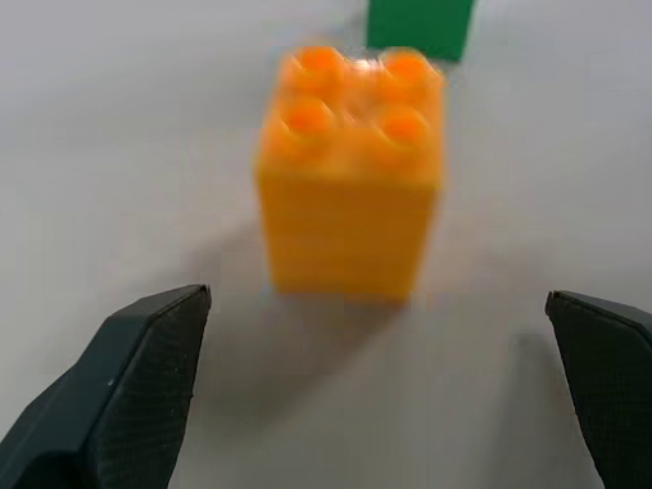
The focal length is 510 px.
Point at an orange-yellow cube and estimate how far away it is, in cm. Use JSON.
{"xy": [351, 150], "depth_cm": 8.2}
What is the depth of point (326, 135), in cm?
8.3
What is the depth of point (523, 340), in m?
0.099
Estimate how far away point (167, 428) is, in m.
0.076
